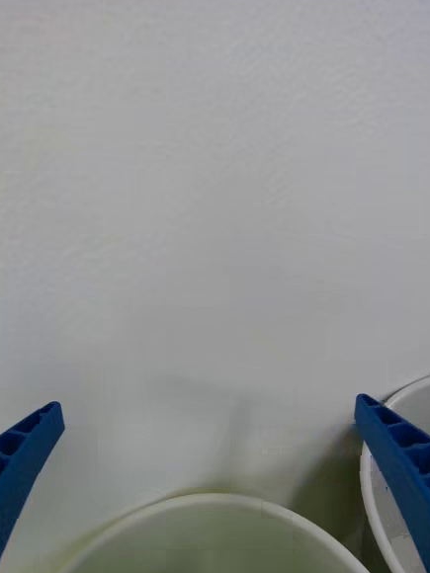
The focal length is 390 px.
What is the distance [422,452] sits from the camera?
11.8 cm

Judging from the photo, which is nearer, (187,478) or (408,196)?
(408,196)

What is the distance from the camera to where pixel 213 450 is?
24.3cm

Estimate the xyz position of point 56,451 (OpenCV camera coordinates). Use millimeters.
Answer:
(-83, 87, 198)

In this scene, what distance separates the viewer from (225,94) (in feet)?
0.572

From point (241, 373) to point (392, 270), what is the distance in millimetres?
113

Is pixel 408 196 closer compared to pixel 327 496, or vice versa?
pixel 408 196

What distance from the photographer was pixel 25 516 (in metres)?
0.204

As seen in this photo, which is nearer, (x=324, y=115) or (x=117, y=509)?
(x=324, y=115)

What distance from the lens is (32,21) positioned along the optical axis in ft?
0.480

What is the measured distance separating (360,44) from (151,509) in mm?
280

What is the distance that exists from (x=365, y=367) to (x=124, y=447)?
0.168m

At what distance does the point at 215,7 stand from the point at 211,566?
32.3 cm

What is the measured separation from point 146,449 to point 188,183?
15.0 centimetres

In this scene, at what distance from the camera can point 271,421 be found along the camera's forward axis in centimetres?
25.3

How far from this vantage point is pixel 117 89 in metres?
0.161

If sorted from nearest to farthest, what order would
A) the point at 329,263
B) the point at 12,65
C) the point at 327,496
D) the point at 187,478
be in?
the point at 12,65 < the point at 329,263 < the point at 187,478 < the point at 327,496

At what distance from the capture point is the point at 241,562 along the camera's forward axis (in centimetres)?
25.4

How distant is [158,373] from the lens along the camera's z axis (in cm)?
20.5

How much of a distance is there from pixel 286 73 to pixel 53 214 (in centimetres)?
12.2

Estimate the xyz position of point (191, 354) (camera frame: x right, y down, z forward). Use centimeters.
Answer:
(-1.3, 3.6, 20.7)

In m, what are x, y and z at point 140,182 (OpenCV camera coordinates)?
(-0.033, -0.046, 0.172)

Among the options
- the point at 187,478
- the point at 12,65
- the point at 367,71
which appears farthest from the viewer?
the point at 187,478
